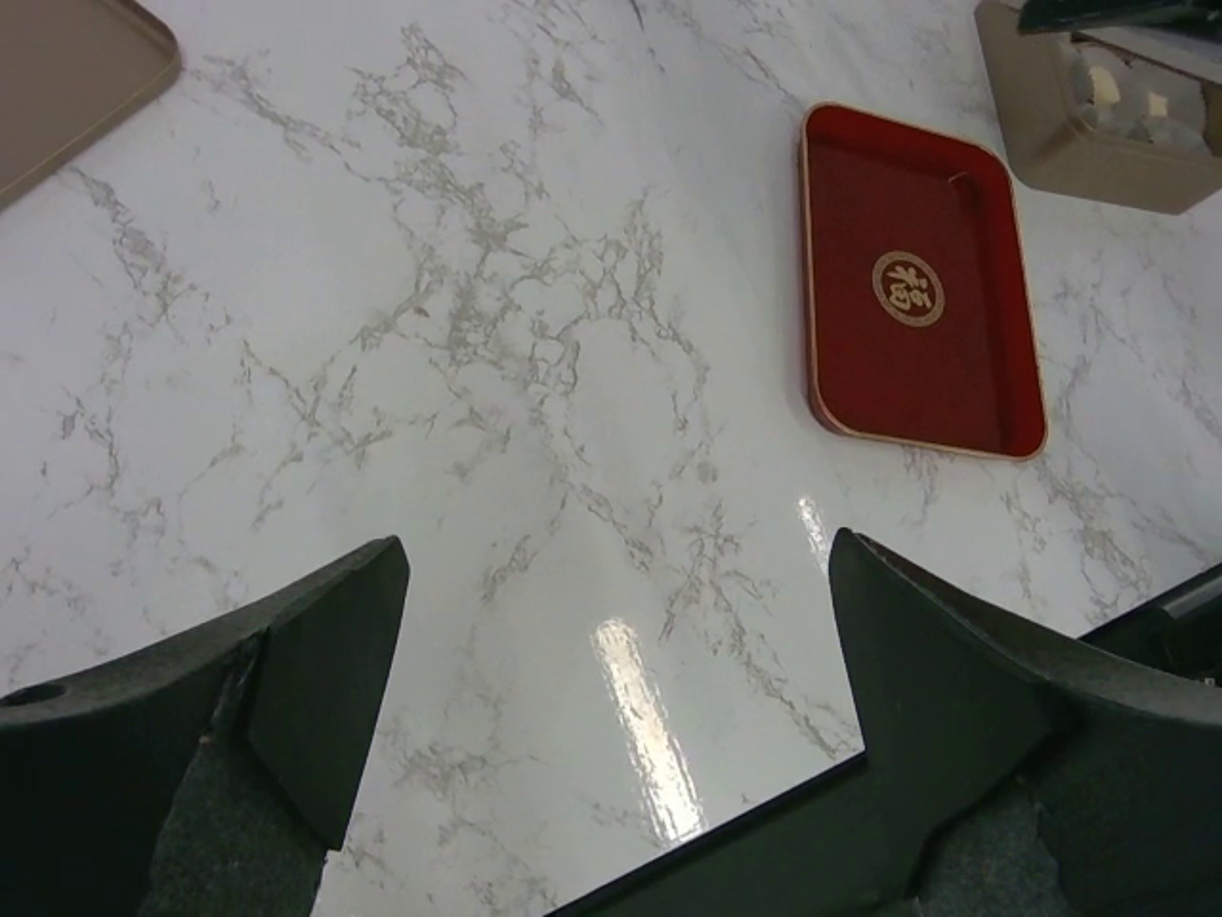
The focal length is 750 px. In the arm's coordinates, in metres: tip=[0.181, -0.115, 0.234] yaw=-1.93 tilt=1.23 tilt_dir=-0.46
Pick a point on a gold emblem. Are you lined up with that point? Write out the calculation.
Gold emblem: at (909, 295)
Spot straight below the gripper: (487, 651)
Error right in the picture ≈ 0.264 m
Error up in the picture ≈ 0.233 m
Picture right, in the arm's axes = (cos(yaw), sin(yaw)) = (cos(-1.93), sin(-1.93)) = (-0.352, -0.936)
Picture up, in the arm's axes = (-sin(yaw), cos(yaw)) = (0.936, -0.352)
Move = error right * picture right + error up * picture up = 0.264 * (-0.352, -0.936) + 0.233 * (0.936, -0.352) = (0.125, -0.329) m
New position = tip + move = (0.181, -0.115) + (0.125, -0.329) = (0.306, -0.444) m
Length of the move = sqrt(0.125^2 + (-0.329)^2) = 0.352 m
Lined up (within 0.02 m)? 0.352 >= 0.02, so no
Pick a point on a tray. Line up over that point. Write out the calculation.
Tray: at (83, 62)
Spot straight below the gripper: (487, 651)
Error right in the picture ≈ -0.223 m
Error up in the picture ≈ 0.287 m
Picture right, in the arm's axes = (cos(yaw), sin(yaw)) = (cos(-1.93), sin(-1.93)) = (-0.352, -0.936)
Picture up, in the arm's axes = (-sin(yaw), cos(yaw)) = (0.936, -0.352)
Move = error right * picture right + error up * picture up = -0.223 * (-0.352, -0.936) + 0.287 * (0.936, -0.352) = (0.347, 0.108) m
New position = tip + move = (0.181, -0.115) + (0.347, 0.108) = (0.528, -0.007) m
Length of the move = sqrt(0.347^2 + 0.108^2) = 0.363 m
Lined up before the move (within 0.02 m)? 0.363 >= 0.02, so no
